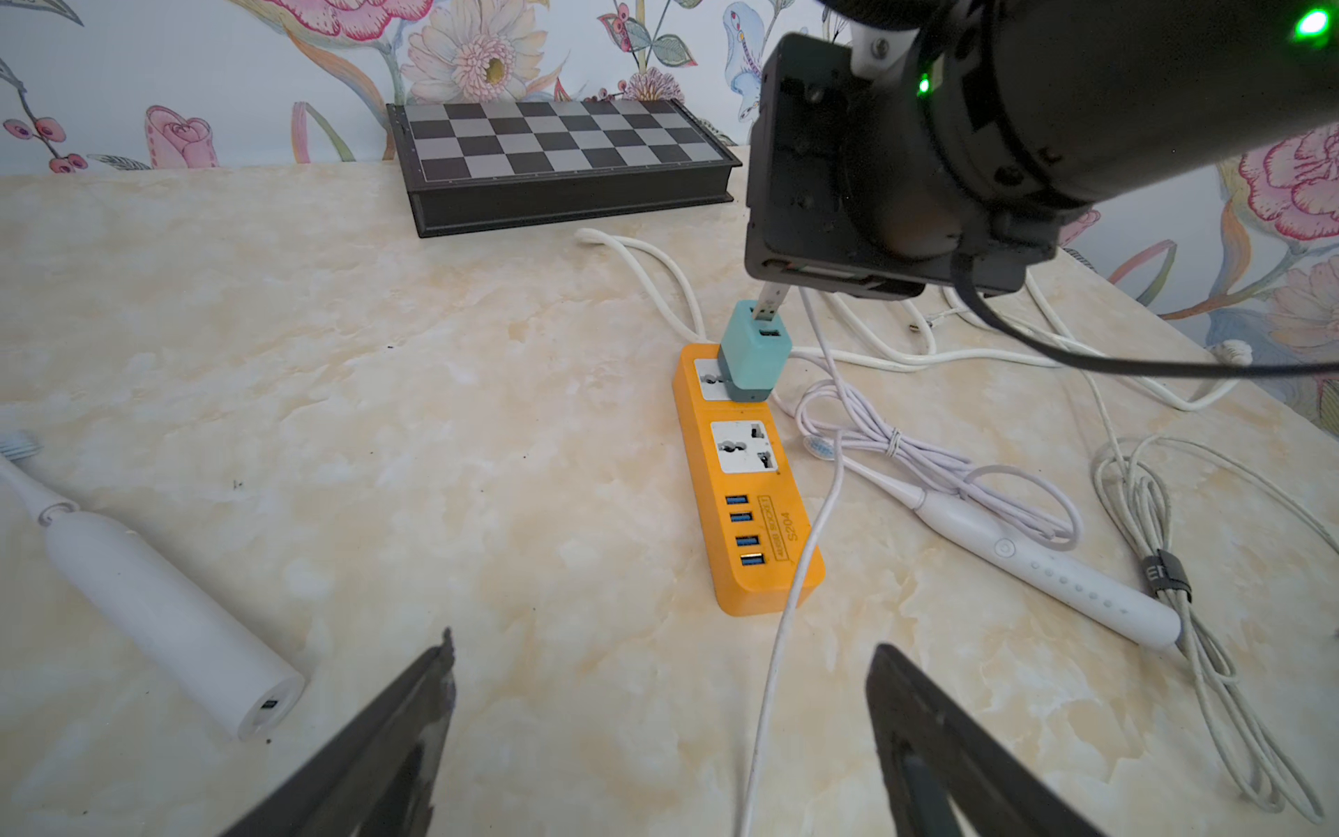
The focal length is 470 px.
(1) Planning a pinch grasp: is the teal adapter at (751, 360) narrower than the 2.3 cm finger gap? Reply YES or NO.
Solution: NO
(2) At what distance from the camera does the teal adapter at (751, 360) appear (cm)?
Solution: Somewhere near 26.5 cm.
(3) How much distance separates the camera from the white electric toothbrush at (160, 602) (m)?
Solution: About 0.189 m from the camera.
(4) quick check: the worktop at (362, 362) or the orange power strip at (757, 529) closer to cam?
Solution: The orange power strip is nearer the lens.
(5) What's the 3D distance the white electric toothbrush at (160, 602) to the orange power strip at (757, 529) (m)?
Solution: They're about 0.256 m apart.
